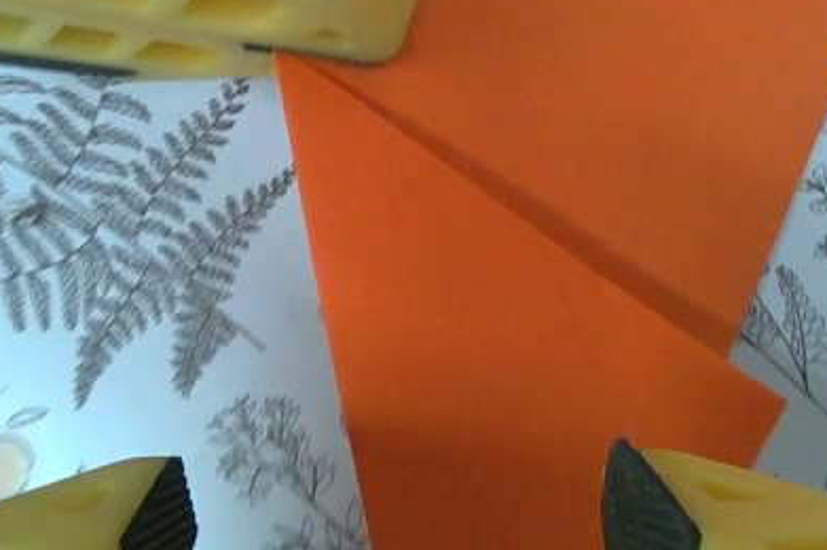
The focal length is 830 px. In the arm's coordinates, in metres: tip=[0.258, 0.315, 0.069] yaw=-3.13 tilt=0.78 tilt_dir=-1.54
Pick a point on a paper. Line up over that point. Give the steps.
Paper: pixel (597, 92)
Where the gripper would land: (405, 487)
Gap right in the image ≈ 0.035 m
Gap up in the image ≈ 0.064 m
Image right, in the arm's axes = (cos(yaw), sin(yaw)) = (cos(-3.13), sin(-3.13)) = (-1.000, -0.012)
Image up, in the arm's axes = (-sin(yaw), cos(yaw)) = (0.012, -1.000)
Move = gap right × image right + gap up × image up = 0.035 × (-1.000, -0.012) + 0.064 × (0.012, -1.000) = (-0.034, -0.064) m
Goal = tip + move = (0.258, 0.315) + (-0.034, -0.064) = (0.224, 0.251) m
Length of the move = √((-0.034)² + (-0.064)²) = 0.072 m
Lined up before moving (within 0.02 m)? 0.072 ≥ 0.02, so no
